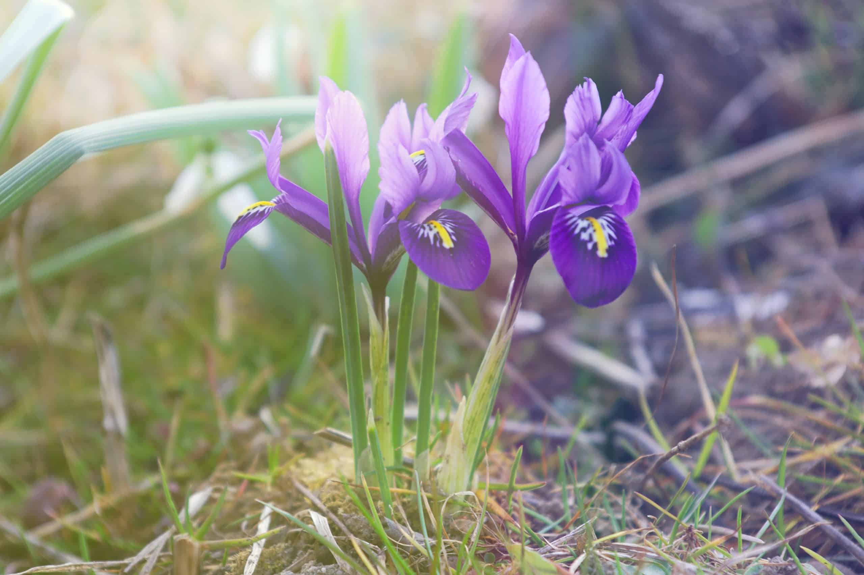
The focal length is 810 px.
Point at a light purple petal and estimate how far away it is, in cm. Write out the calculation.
Position in the image: (522, 118)
Opposite edges: (515, 37), (520, 237)
Size in pixels = √((520 − 515)² + (237 − 37)²) = 200 px
Physical size ≈ 4.5 cm
Distance from the camera = focal length × physical size ÷ size in pixels = 810 × 4.5 ÷ 200 = 18.2 cm
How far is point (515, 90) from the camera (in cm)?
17.9
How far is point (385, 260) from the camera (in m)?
0.193
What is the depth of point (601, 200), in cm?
17.5
